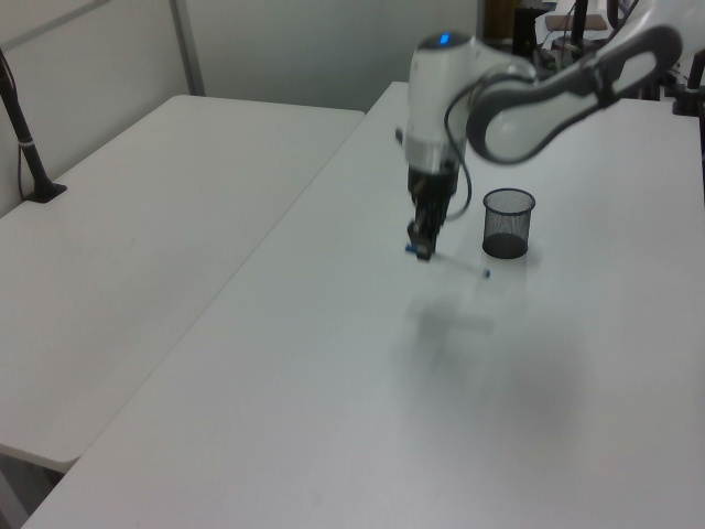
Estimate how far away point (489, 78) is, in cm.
85.0
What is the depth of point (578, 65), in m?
0.78
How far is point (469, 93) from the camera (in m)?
0.90
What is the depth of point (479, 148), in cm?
83.4
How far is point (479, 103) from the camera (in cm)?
81.3
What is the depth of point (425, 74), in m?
0.86
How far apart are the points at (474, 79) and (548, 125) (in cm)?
13.3
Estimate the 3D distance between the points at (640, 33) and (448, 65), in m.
0.22
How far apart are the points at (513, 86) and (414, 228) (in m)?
0.26
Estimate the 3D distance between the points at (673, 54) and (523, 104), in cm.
17.3
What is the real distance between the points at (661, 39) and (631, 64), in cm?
4.0
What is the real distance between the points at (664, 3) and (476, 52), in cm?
22.0
